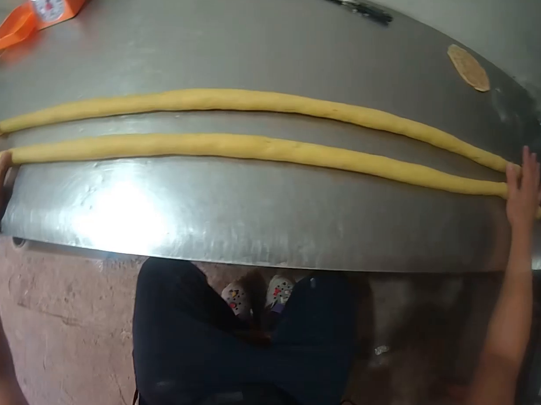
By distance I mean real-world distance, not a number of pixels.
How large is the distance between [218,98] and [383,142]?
24.9 cm

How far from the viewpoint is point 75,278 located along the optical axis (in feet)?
3.009

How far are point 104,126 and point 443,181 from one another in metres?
0.506

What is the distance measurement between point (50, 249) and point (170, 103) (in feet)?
3.690

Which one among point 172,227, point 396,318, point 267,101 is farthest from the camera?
point 396,318

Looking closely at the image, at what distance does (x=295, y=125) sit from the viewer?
365mm

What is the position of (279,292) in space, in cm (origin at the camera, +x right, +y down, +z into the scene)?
(3.9, 34.3, 99.6)

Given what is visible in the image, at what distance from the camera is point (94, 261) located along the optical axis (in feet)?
3.109

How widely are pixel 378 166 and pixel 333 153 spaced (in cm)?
6.6

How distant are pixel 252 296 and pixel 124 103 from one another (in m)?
0.846

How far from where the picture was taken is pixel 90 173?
12.01 inches

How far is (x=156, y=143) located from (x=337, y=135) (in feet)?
0.808

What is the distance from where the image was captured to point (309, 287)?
61.2 cm

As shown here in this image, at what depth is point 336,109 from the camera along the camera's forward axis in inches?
14.05

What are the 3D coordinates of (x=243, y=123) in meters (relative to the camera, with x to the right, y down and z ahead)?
(-0.036, -0.108, 0.354)

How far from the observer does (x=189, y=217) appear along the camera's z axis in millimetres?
313

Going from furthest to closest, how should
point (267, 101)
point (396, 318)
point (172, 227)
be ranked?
point (396, 318), point (267, 101), point (172, 227)

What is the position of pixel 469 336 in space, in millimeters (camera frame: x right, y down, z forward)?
(1314, 809, 1219)

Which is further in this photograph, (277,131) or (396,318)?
(396,318)

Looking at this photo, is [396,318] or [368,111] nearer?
[368,111]

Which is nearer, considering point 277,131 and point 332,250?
point 332,250

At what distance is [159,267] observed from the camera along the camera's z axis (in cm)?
52.9

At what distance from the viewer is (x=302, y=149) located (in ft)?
1.079
